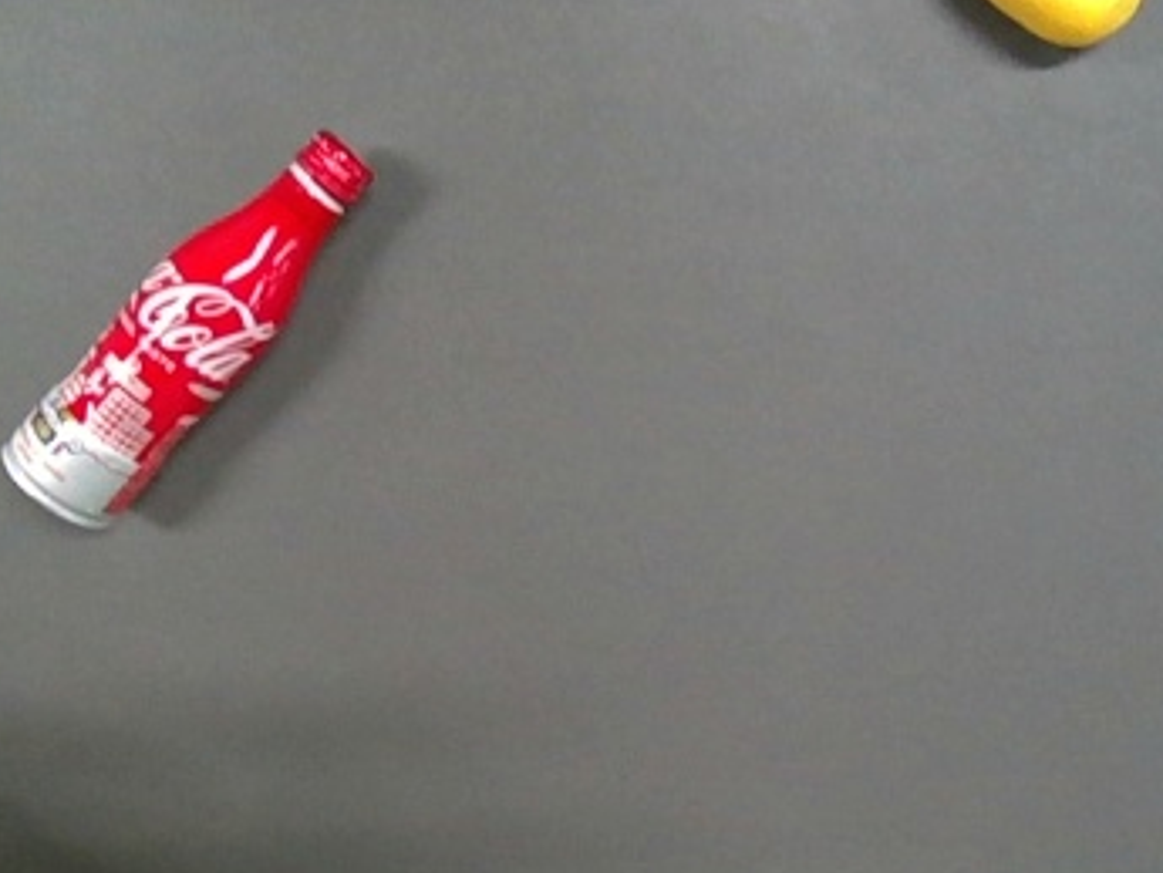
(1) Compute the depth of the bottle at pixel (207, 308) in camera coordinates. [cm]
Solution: The bottle at pixel (207, 308) sits about 50.4 cm away.
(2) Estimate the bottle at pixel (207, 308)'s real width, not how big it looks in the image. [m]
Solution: 0.052 m, roughly.
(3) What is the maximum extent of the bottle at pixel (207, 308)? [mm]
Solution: Roughly 188 mm at its longest.
